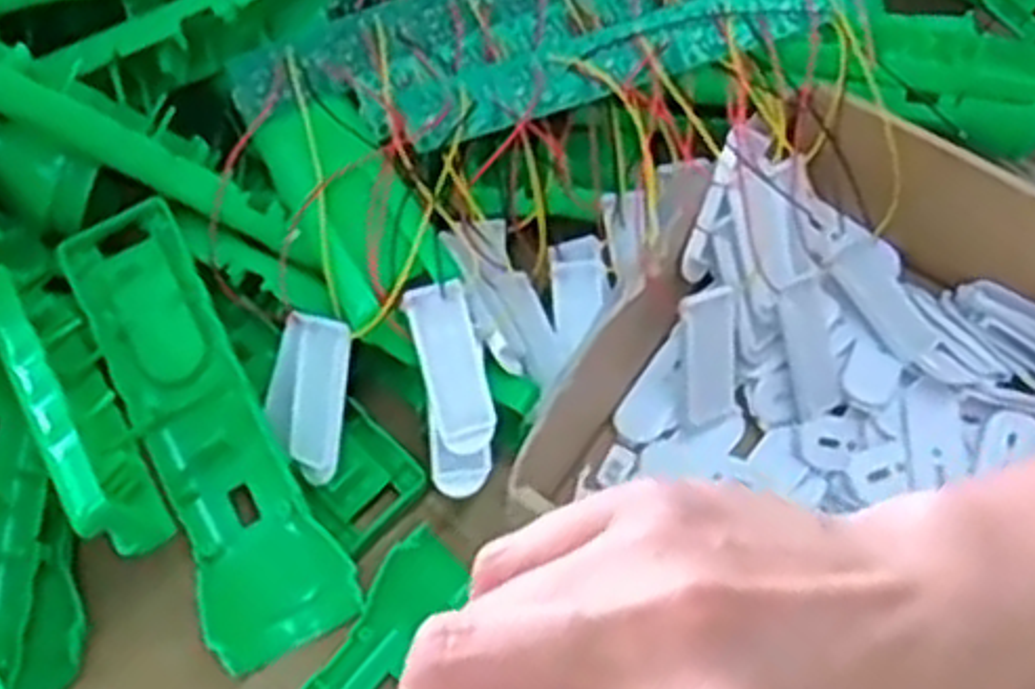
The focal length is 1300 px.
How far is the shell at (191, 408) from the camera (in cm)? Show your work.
Edges: (89, 228), (298, 649)
Physical size ≈ 16.3 cm
Size in pixels = √((298 - 89)² + (649 - 228)²) = 470 px
Distance = focal length · physical size / size in pixels = 1300 · 16.3 / 470 = 45.1 cm
